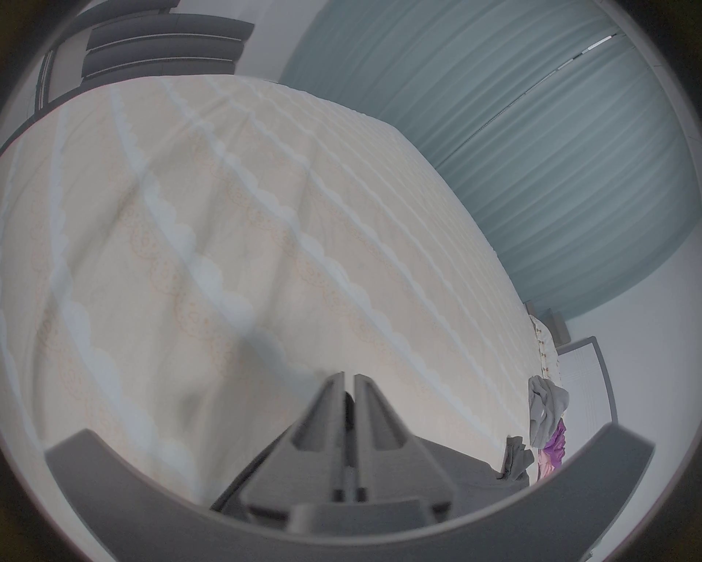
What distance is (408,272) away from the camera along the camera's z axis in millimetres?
221

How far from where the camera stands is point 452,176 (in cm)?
109.1

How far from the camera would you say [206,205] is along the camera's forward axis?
0.11 m

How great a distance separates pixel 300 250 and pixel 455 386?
0.22 m

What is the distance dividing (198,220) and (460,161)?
1.44m

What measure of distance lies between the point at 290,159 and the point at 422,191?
0.38m

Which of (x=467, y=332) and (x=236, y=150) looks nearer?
(x=236, y=150)

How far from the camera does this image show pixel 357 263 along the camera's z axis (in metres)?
0.17

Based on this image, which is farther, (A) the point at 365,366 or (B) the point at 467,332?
(B) the point at 467,332

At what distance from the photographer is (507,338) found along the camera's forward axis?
15.71 inches

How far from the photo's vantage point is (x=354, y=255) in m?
0.18

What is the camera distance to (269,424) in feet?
0.27

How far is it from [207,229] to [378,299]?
145 mm

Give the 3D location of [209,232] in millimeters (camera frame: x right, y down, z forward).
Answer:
(-93, -32, 105)

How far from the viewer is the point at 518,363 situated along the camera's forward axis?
15.63 inches

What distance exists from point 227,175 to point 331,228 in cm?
10.5

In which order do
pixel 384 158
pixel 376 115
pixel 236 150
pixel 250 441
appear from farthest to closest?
1. pixel 376 115
2. pixel 384 158
3. pixel 236 150
4. pixel 250 441

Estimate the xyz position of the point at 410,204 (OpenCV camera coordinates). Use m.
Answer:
(0.115, -0.147, 0.338)

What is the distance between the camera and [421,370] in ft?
0.55

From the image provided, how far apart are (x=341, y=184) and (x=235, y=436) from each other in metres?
0.26

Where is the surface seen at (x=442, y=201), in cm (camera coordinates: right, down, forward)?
(30.4, -26.2, 55.8)

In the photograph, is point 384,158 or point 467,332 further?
point 384,158

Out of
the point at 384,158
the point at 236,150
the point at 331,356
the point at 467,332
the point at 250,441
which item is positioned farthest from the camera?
the point at 384,158
